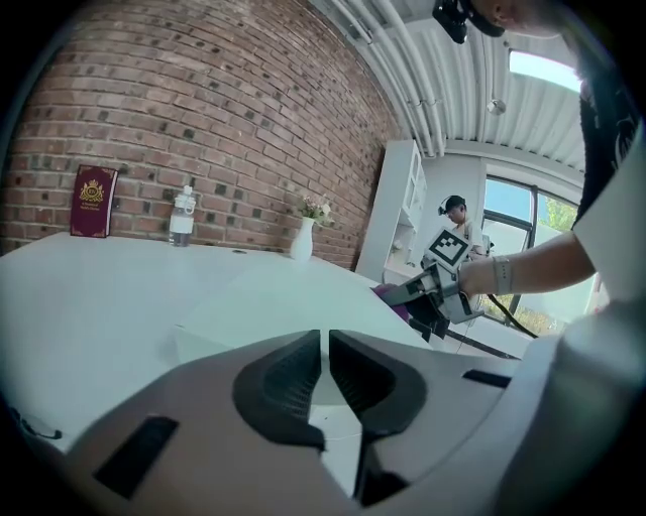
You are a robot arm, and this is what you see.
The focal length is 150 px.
1. What's the z-distance of the surface at (456, 181) from the camera in centimeters? Roughly is fine. Format: JSON
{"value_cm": 169}
2. Give the depth of the surface at (201, 188) relative to the camera. (in centimeters) Roughly is fine. Format: JSON
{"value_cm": 47}
3. camera to the surface at (401, 189) distance pls
(in centimeters) Roughly is fine. Format: JSON
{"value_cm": 113}
4. Determine whether the surface at (443, 328) is positioned at a distance of less than 200 cm from the camera. Format: JSON
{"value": true}
5. Which is further into the scene, the surface at (293, 147) or the surface at (422, 214)? Format: JSON
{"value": "surface at (422, 214)"}
6. distance camera the surface at (185, 203)
(in centimeters) Roughly is fine. Format: JSON
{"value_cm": 39}
